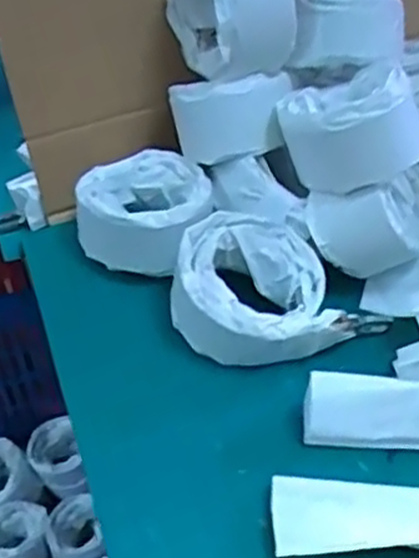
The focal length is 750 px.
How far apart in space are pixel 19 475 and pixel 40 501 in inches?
2.09

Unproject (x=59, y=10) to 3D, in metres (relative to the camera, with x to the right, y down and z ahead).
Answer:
(-0.108, -0.194, 0.536)

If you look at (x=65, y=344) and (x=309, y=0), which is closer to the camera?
(x=309, y=0)

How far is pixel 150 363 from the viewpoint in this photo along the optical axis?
517mm

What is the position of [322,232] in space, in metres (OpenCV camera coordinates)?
(0.075, -0.031, 0.493)

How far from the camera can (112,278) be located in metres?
0.54

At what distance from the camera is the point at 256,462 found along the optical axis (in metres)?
0.44

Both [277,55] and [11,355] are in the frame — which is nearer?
[277,55]

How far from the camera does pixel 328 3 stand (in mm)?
497

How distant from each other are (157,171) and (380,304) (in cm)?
18.9

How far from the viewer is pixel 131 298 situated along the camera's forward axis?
539 millimetres

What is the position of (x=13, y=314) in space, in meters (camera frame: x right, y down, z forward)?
(-0.254, 0.045, 0.983)

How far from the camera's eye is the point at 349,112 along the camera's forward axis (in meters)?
0.44

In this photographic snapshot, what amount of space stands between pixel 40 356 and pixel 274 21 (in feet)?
2.28

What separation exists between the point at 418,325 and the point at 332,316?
63mm

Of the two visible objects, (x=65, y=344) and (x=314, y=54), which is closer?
(x=314, y=54)

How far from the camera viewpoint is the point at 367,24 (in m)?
0.51

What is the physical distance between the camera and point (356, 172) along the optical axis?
0.46 m

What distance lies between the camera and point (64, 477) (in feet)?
3.58

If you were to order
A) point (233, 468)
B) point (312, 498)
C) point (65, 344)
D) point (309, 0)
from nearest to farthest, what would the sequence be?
point (312, 498) → point (233, 468) → point (309, 0) → point (65, 344)

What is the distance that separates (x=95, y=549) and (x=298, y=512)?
0.71 m

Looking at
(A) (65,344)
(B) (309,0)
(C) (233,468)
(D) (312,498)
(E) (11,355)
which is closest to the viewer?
(D) (312,498)

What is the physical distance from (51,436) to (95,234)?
691mm
